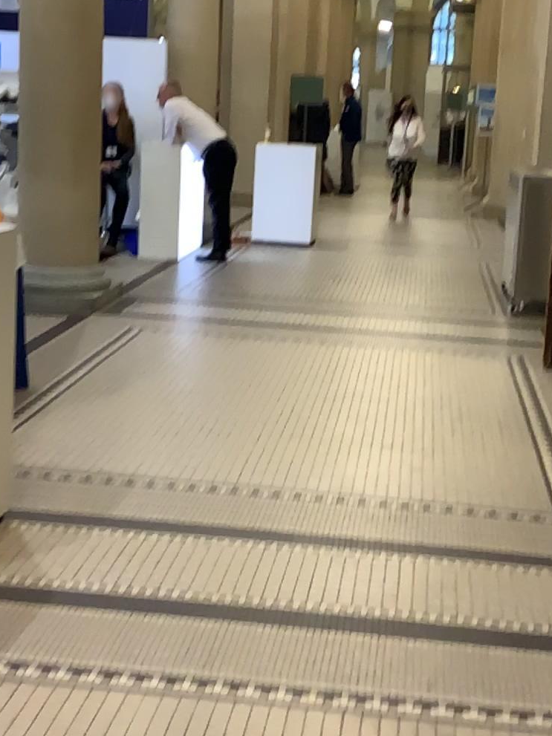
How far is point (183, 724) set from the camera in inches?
112

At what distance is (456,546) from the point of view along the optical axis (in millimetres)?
3930

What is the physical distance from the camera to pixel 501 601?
11.6 feet

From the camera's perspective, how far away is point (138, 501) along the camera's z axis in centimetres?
427

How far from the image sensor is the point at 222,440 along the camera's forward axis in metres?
5.05

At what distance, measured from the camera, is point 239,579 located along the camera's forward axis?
12.0ft

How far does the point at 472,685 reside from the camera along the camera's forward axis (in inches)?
121

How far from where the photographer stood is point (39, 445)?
4827mm

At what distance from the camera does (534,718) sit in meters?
2.92
